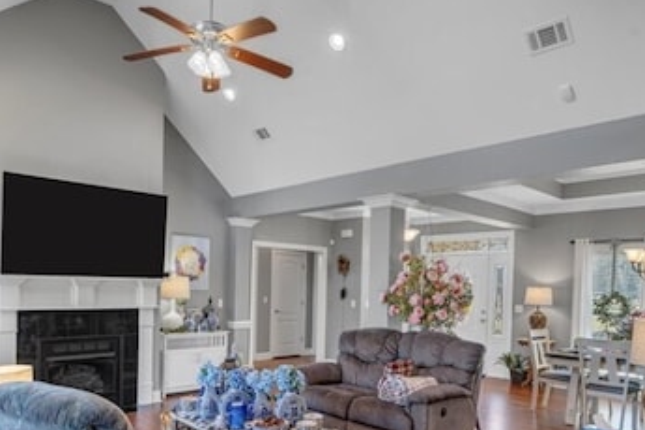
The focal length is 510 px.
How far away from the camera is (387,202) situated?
5687 mm

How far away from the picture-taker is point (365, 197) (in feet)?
19.1

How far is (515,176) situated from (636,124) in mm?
936

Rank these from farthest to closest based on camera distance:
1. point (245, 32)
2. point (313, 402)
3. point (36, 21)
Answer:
point (36, 21)
point (313, 402)
point (245, 32)

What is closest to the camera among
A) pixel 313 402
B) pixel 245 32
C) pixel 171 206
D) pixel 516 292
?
pixel 245 32

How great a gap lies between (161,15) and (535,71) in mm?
2693

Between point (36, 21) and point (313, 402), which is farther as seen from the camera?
point (36, 21)

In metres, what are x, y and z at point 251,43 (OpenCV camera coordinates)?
(-0.71, -1.63, 5.28)

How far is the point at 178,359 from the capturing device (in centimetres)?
622

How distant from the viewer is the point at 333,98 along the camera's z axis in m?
5.27

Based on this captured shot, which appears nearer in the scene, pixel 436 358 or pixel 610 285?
pixel 436 358

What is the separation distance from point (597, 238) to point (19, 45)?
770 centimetres

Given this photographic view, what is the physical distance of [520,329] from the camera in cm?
832

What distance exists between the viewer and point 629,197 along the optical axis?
7.26 m

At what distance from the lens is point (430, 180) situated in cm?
519

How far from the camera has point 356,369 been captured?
4.94 meters

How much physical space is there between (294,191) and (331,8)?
2.50 metres

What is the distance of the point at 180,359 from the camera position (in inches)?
246

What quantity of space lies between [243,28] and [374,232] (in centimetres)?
300

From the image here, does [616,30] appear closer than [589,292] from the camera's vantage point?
Yes

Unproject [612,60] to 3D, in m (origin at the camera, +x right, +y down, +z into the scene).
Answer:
(1.96, -1.01, 3.78)

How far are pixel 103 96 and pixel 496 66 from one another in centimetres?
406

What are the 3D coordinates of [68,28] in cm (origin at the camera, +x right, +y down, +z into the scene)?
(-268, -191, 558)
